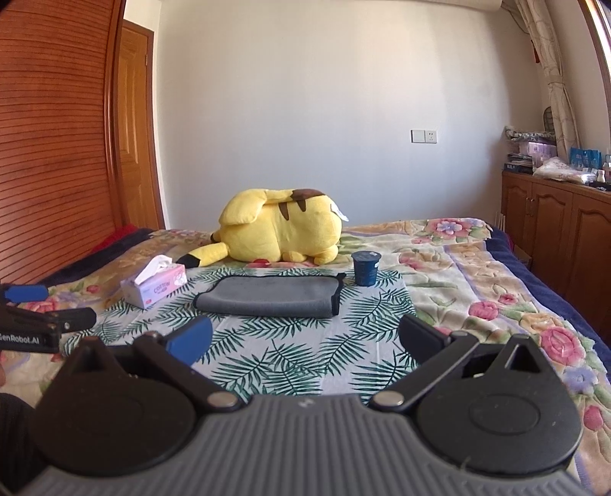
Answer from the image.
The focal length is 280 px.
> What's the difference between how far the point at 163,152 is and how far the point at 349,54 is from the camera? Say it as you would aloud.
Forty-one centimetres.
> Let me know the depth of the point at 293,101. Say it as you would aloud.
One hundred sixty-three centimetres.
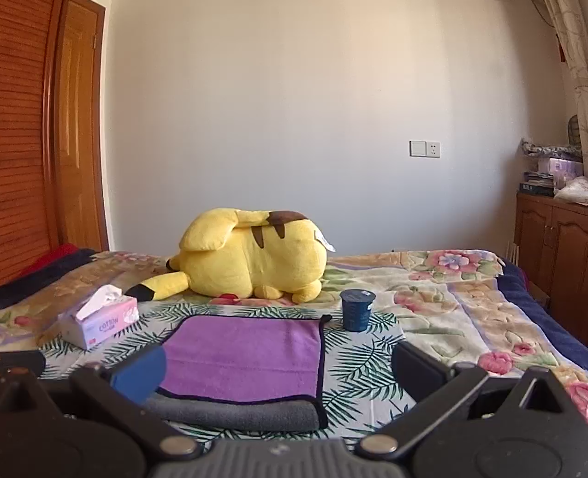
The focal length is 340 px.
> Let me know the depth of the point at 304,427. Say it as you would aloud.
Thirty-four centimetres.
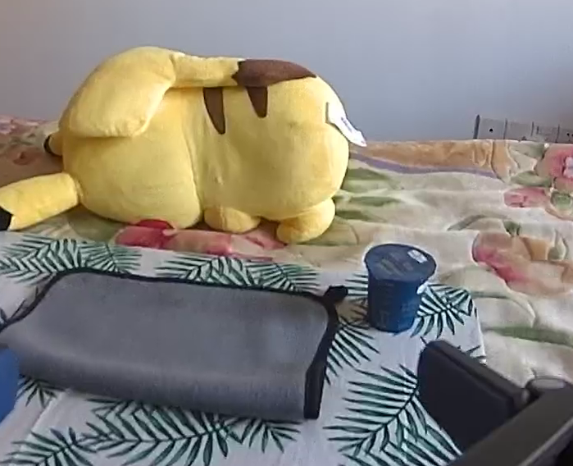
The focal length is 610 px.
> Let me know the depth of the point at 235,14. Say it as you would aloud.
One hundred sixty-six centimetres.
